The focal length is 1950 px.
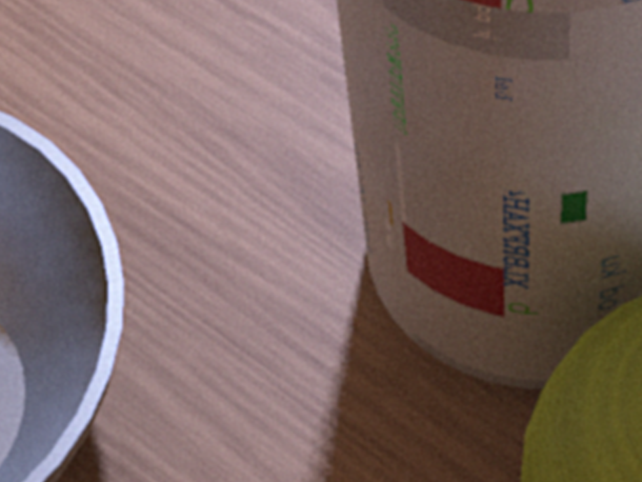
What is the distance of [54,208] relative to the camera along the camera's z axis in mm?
425

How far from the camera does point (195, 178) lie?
1.518ft

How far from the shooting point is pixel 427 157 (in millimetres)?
360

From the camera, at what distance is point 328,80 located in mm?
475

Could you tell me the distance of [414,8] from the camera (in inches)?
12.81

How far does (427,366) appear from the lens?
1.408ft

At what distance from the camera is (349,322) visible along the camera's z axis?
437 mm
